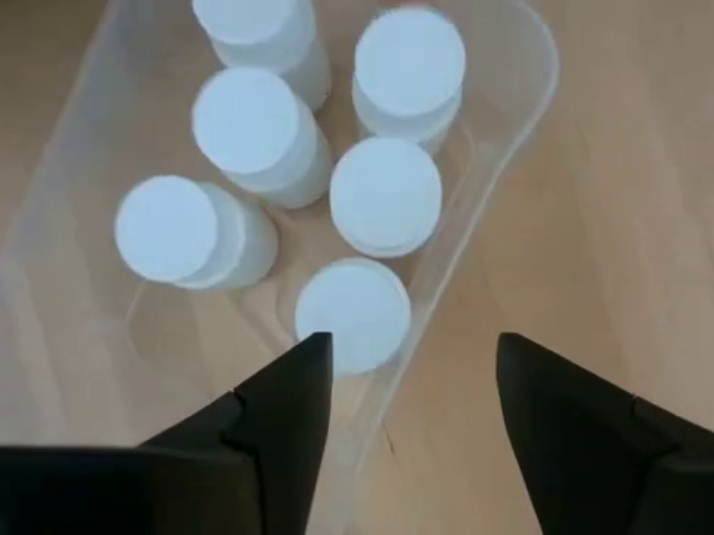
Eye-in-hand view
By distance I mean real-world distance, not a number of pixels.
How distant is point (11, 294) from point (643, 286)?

The distance is about 30.2 cm.

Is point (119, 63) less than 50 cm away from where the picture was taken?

Yes

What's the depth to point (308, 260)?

Depth: 22.7 cm.

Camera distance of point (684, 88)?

Approximately 21.7 cm.

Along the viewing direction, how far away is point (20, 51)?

I'd estimate 23.9 cm.

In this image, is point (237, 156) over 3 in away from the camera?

Yes

